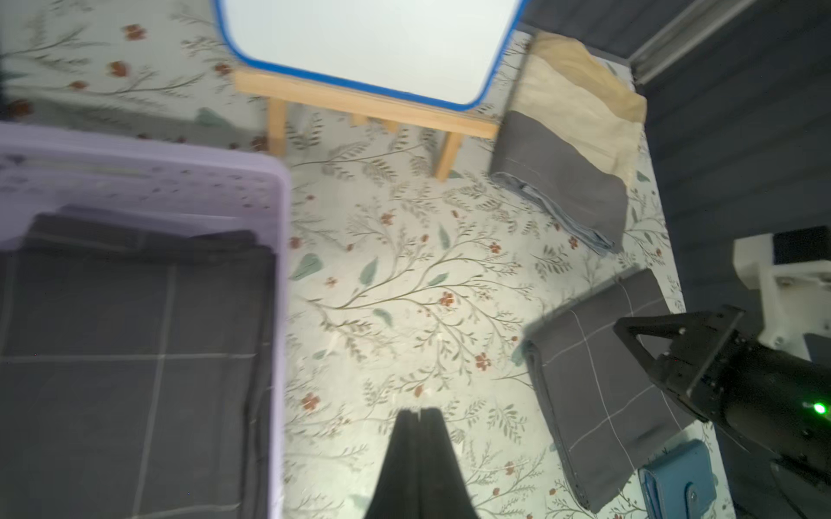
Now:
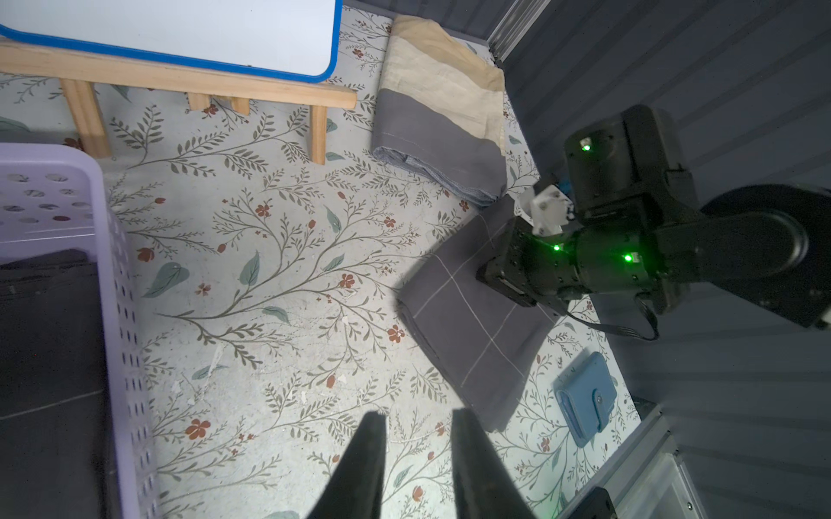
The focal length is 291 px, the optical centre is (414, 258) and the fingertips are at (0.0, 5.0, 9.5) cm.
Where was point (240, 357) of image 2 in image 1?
[350, 348]
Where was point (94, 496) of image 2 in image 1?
[241, 436]
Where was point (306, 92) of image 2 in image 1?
[453, 121]
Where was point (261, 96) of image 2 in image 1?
[414, 122]
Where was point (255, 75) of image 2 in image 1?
[413, 102]
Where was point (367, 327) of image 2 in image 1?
[457, 348]
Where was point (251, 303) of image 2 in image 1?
[365, 302]
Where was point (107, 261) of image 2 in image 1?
[284, 254]
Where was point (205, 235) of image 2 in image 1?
[339, 234]
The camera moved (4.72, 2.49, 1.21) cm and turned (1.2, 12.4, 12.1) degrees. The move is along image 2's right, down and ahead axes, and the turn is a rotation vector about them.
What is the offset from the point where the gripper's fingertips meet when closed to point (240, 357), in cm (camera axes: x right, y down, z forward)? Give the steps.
Match in image 1: (350, 348)
Lens distortion: small
Without the rotation = (350, 348) rotated by (-1.2, -12.4, -12.1) degrees = (303, 380)
Parallax in x = 303 - 240 = 63 px
Pixels from centre = 303 - 414 = -111 px
Depth = (focal length · move right - pixels from centre · move ahead) / parallax = (291 · 4.72 - (-111) · 1.21) / 63 = (1373.52 - (-134.31)) / 63 = 1507.83 / 63 = 23.9 cm
Right of the camera ≈ -14.3 cm
Down from the camera ≈ 7.6 cm
From the fingertips = (right, down, depth) - fingertips = (-14.3, 7.6, 23.9) - (0.0, 5.0, 9.5) = (-14.3, 2.6, 14.4) cm
Between the fingers? no
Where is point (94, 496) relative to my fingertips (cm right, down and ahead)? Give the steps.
Match in image 1: (241, 436)
Lens distortion: small
Without the rotation = (241, 436) rotated by (-1.2, -12.4, -12.1) degrees = (191, 519)
Parallax in x = 191 - 94 = 97 px
Pixels from centre = 191 - 414 = -223 px
Depth = (focal length · move right - pixels from centre · move ahead) / parallax = (291 · 4.72 - (-223) · 1.21) / 97 = (1373.52 - (-269.83)) / 97 = 1643.35 / 97 = 16.9 cm
Right of the camera ≈ -18.7 cm
Down from the camera ≈ 13.0 cm
From the fingertips = (right, down, depth) - fingertips = (-18.7, 13.0, 16.9) - (0.0, 5.0, 9.5) = (-18.7, 8.0, 7.4) cm
Between the fingers? no
